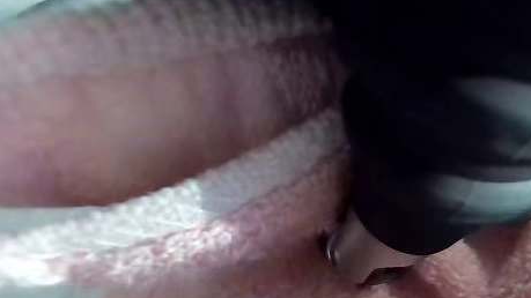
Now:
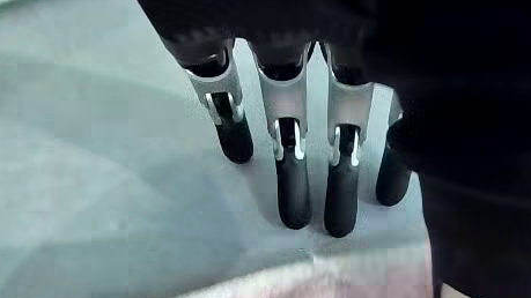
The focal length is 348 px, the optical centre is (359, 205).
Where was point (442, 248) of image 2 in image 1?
on the gripper
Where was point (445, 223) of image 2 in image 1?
on the gripper
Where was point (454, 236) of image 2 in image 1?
on the gripper
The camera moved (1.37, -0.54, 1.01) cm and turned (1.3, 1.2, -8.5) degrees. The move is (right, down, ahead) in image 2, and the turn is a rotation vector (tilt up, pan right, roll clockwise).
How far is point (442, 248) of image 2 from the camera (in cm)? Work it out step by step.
In image 1: it moves with the camera, so can't triangulate
Depth by eye ≈ 6.7 cm
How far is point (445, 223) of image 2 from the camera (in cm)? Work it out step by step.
In image 1: it moves with the camera, so can't triangulate
Depth by eye ≈ 6.4 cm
